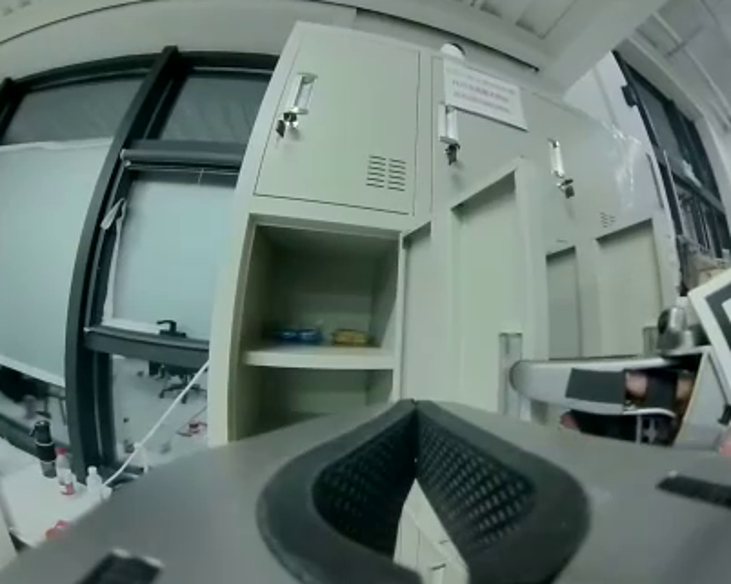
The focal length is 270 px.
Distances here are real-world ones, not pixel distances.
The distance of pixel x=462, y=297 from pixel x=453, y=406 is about 19.8 centimetres.
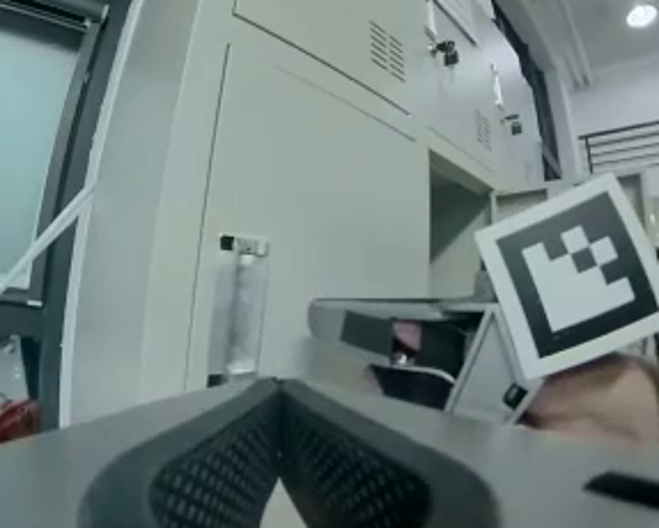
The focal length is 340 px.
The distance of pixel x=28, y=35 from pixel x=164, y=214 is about 98.0 centimetres.
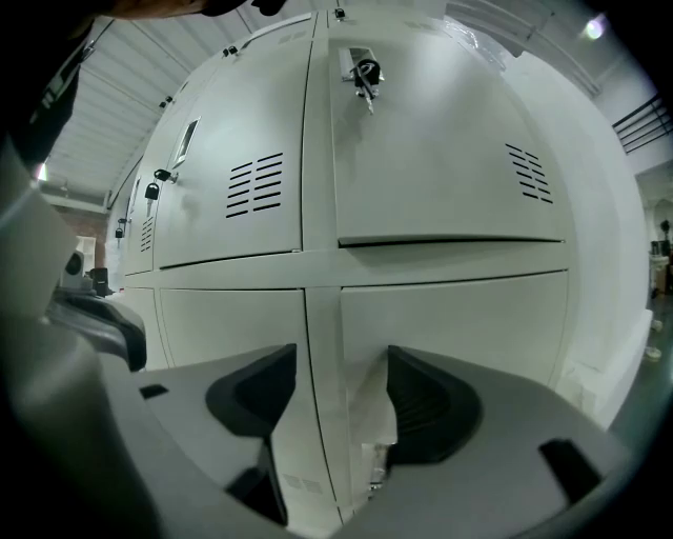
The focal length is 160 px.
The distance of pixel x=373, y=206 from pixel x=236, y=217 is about 13.0 centimetres.
